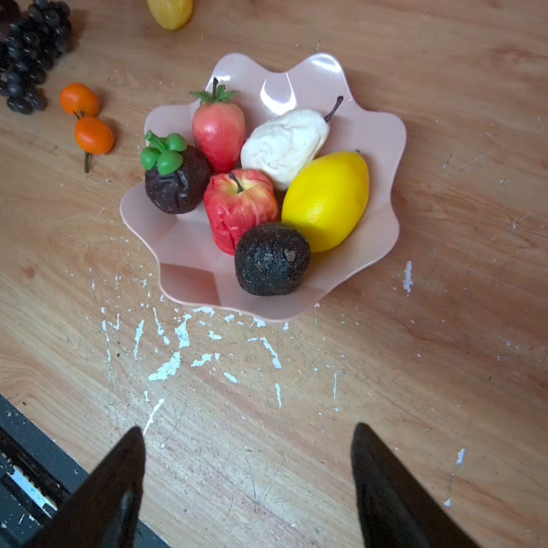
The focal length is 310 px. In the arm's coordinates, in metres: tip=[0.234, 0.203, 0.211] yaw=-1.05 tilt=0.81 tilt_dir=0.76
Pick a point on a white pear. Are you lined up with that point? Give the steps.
White pear: pixel (283, 144)
Where the gripper would land if lowered straight down: (298, 395)
Offset right in the image ≈ 0.005 m (measured parallel to the ground, though from here the point appears left of the landing spot)
Offset up in the image ≈ 0.195 m
Image right, in the arm's axes = (cos(yaw), sin(yaw)) = (cos(-1.05), sin(-1.05)) = (0.498, -0.867)
Image up, in the arm's axes = (-sin(yaw), cos(yaw)) = (0.867, 0.498)
Move = offset right × image right + offset up × image up = 0.005 × (0.498, -0.867) + 0.195 × (0.867, 0.498) = (0.172, 0.093) m
New position = tip + move = (0.234, 0.203) + (0.172, 0.093) = (0.406, 0.296) m
Distance to move = √(0.172² + 0.093²) = 0.196 m
Lined up (within 0.02 m)? 0.196 ≥ 0.02, so no
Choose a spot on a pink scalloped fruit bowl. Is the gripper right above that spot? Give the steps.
Pink scalloped fruit bowl: pixel (195, 276)
Where the gripper would land if lowered straight down: (298, 395)
Offset right in the image ≈ -0.084 m
Offset up in the image ≈ 0.098 m
Image right, in the arm's axes = (cos(yaw), sin(yaw)) = (cos(-1.05), sin(-1.05)) = (0.498, -0.867)
Image up, in the arm's axes = (-sin(yaw), cos(yaw)) = (0.867, 0.498)
Move = offset right × image right + offset up × image up = -0.084 × (0.498, -0.867) + 0.098 × (0.867, 0.498) = (0.043, 0.122) m
New position = tip + move = (0.234, 0.203) + (0.043, 0.122) = (0.277, 0.325) m
Distance to move = √(0.043² + 0.122²) = 0.129 m
Lined up (within 0.02 m)? 0.129 ≥ 0.02, so no
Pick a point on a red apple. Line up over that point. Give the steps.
Red apple: pixel (238, 205)
Where the gripper would land if lowered straight down: (298, 395)
Offset right in the image ≈ -0.035 m
Offset up in the image ≈ 0.142 m
Image right, in the arm's axes = (cos(yaw), sin(yaw)) = (cos(-1.05), sin(-1.05)) = (0.498, -0.867)
Image up, in the arm's axes = (-sin(yaw), cos(yaw)) = (0.867, 0.498)
Move = offset right × image right + offset up × image up = -0.035 × (0.498, -0.867) + 0.142 × (0.867, 0.498) = (0.106, 0.101) m
New position = tip + move = (0.234, 0.203) + (0.106, 0.101) = (0.340, 0.304) m
Distance to move = √(0.106² + 0.101²) = 0.146 m
Lined up before moving (within 0.02 m)? 0.146 ≥ 0.02, so no
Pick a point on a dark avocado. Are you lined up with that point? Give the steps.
Dark avocado: pixel (271, 258)
Where the gripper would land if lowered straight down: (298, 395)
Offset right in the image ≈ -0.006 m
Offset up in the image ≈ 0.089 m
Image right, in the arm's axes = (cos(yaw), sin(yaw)) = (cos(-1.05), sin(-1.05)) = (0.498, -0.867)
Image up, in the arm's axes = (-sin(yaw), cos(yaw)) = (0.867, 0.498)
Move = offset right × image right + offset up × image up = -0.006 × (0.498, -0.867) + 0.089 × (0.867, 0.498) = (0.074, 0.050) m
New position = tip + move = (0.234, 0.203) + (0.074, 0.050) = (0.308, 0.253) m
Distance to move = √(0.074² + 0.050²) = 0.089 m
Lined up (within 0.02 m)? 0.089 ≥ 0.02, so no
